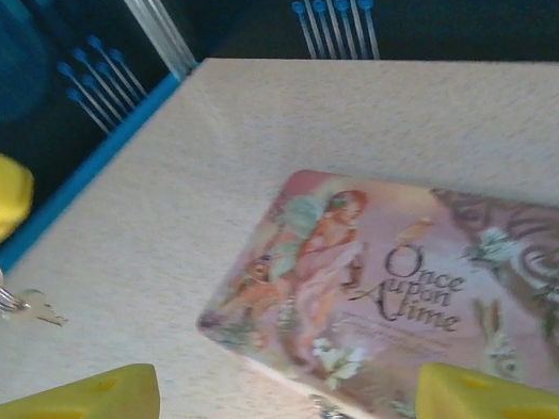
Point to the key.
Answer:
(43, 310)

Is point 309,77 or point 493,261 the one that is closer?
point 493,261

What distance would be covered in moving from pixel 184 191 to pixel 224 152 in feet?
0.27

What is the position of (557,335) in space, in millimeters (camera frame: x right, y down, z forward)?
(159, 72, 233)

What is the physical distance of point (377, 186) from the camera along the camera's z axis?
35.2 centimetres

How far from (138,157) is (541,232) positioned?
1.959ft

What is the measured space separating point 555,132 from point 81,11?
0.73 meters

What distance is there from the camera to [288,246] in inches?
13.60

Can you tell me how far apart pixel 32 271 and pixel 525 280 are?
0.63m

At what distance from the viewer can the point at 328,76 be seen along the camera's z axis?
64.1 centimetres

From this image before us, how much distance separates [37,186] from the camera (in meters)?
0.72

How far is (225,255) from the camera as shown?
1.589ft

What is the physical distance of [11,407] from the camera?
0.228 ft

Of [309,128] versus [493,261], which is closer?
[493,261]

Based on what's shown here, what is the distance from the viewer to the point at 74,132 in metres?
0.75

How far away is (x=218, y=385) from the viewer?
38.4 centimetres

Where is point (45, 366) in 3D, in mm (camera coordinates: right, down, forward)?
(-276, 185, 480)

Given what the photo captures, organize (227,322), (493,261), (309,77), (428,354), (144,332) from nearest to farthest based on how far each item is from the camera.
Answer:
1. (428,354)
2. (493,261)
3. (227,322)
4. (144,332)
5. (309,77)
